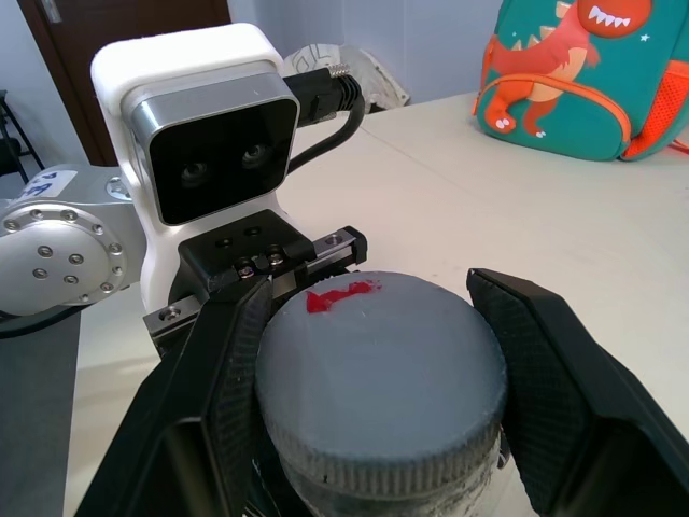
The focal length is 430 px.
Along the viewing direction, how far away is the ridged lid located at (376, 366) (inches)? The depth at the ridged lid located at (376, 366) is 3.1 inches.
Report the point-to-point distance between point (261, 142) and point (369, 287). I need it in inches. Point (369, 287) lies at a distance from point (261, 142) of about 2.3 inches.
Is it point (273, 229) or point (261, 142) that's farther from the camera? Of the two, point (273, 229) and point (261, 142), the farther is point (273, 229).
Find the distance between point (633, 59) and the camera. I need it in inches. Point (633, 59) is at a depth of 18.2 inches.
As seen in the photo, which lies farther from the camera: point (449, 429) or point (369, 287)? Out of point (449, 429) and point (369, 287), the one further from the camera is point (369, 287).
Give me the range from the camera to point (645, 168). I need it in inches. The camera sees point (645, 168) at a depth of 19.4 inches.
